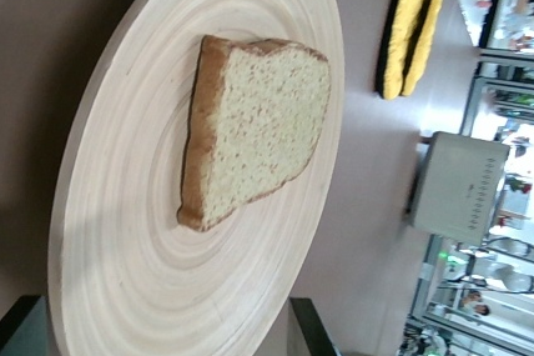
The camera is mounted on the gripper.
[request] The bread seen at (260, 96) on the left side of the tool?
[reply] No.
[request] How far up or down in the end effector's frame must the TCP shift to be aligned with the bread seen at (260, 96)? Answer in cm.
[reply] up: 8.2
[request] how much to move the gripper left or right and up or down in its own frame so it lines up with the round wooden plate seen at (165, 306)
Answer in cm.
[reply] left: 0.9; down: 5.0
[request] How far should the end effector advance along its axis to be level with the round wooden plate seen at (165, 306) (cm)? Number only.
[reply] 13.9
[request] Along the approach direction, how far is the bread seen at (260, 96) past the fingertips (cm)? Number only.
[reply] 15.3
